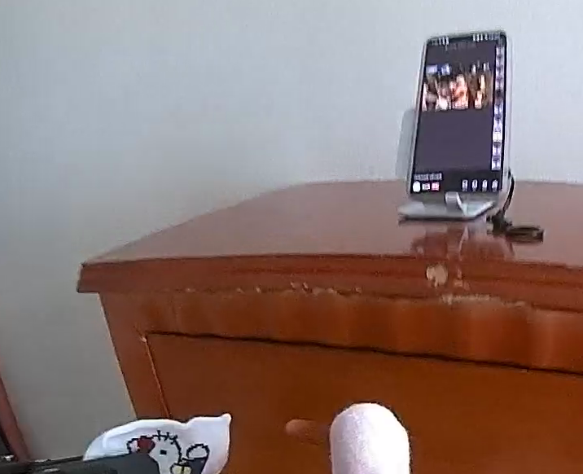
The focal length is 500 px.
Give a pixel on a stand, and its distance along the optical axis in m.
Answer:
(447,209), 0.358 m

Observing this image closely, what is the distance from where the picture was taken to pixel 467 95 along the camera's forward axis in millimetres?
369

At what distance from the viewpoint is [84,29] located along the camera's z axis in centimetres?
89.8

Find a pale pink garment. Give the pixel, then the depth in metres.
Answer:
(370, 454), 0.109 metres

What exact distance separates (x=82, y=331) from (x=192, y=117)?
0.637 meters

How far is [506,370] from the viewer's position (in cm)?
26.6

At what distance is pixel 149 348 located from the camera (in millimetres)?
428

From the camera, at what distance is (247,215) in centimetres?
50.8

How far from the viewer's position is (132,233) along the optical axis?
0.956m

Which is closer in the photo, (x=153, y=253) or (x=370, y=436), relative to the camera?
(x=370, y=436)

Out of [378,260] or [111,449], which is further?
[378,260]

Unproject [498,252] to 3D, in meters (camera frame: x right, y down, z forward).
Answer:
(0.110, 0.005, 0.253)

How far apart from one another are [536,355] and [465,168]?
0.151 meters

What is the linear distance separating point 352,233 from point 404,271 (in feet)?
0.272

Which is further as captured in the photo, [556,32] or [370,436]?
[556,32]

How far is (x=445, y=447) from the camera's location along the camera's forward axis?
11.81 inches

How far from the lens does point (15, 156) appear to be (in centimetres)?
112.0

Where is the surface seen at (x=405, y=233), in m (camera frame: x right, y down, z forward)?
(0.073, -0.004, 0.321)

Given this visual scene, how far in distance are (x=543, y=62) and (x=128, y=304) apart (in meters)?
0.529
